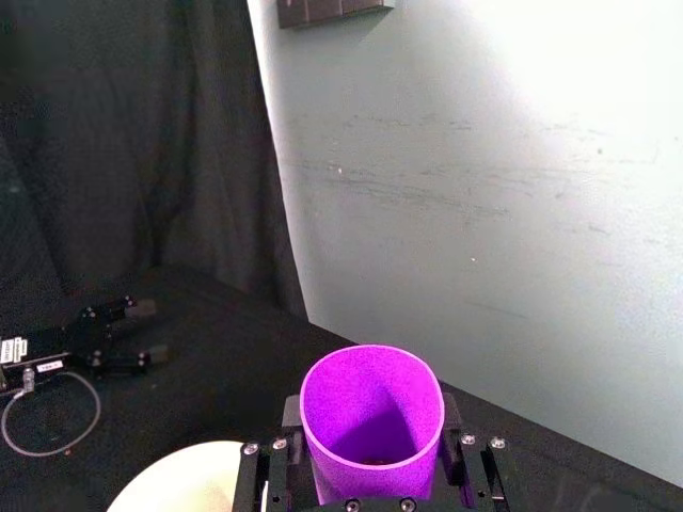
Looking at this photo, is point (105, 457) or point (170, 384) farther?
point (170, 384)

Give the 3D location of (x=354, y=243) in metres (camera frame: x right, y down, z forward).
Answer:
(0.032, -0.030, 0.961)

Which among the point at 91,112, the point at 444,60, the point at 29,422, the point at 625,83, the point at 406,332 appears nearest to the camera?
the point at 29,422

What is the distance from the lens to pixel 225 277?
40.82 inches

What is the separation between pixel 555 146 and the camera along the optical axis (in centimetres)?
61.8

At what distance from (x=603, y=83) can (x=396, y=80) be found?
333 millimetres

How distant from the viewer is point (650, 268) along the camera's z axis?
0.588 meters

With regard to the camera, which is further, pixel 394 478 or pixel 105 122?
pixel 105 122

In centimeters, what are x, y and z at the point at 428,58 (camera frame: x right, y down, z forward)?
(14.8, -33.5, 70.4)

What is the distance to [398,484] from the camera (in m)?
0.128

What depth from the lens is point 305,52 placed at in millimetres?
877

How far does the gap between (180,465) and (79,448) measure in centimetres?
19.9

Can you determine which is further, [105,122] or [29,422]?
[105,122]

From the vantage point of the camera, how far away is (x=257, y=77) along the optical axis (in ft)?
2.934

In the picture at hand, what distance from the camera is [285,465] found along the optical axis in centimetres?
12.9

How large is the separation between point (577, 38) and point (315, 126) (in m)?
0.523

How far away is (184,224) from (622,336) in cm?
88.1

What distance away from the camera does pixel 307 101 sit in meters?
0.916

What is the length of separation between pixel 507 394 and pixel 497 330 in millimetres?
140

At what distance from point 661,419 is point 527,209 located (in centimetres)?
38.3

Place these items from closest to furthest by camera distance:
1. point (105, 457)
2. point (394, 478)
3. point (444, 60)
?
1. point (394, 478)
2. point (105, 457)
3. point (444, 60)

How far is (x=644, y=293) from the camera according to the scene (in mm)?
603

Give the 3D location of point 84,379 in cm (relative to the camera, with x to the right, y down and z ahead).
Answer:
(-34.8, 16.7, 56.7)
